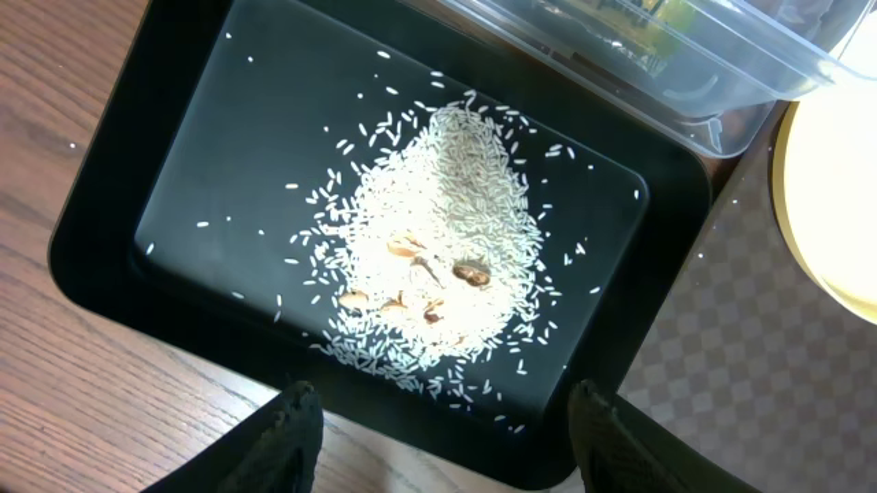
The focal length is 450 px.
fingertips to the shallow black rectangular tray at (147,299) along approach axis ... 12 centimeters
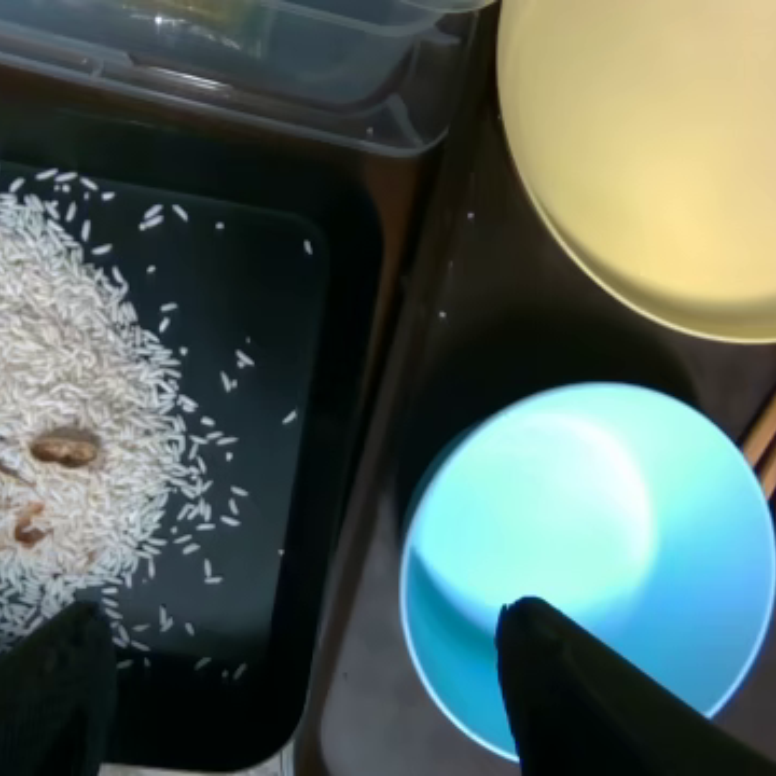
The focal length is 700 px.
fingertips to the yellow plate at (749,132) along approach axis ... 20 centimeters
